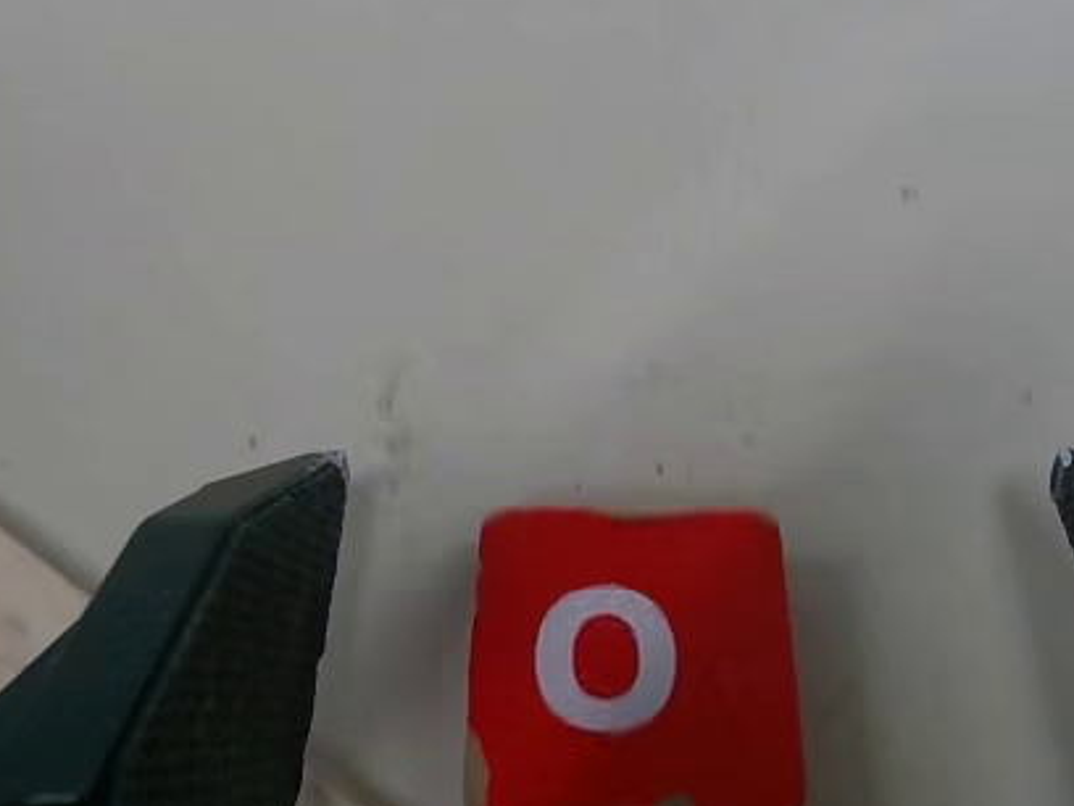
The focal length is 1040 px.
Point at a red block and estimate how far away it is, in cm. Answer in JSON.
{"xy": [630, 649], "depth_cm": 9.6}
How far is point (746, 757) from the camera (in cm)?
9.2
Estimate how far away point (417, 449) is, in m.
0.117
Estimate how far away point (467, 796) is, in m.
0.090
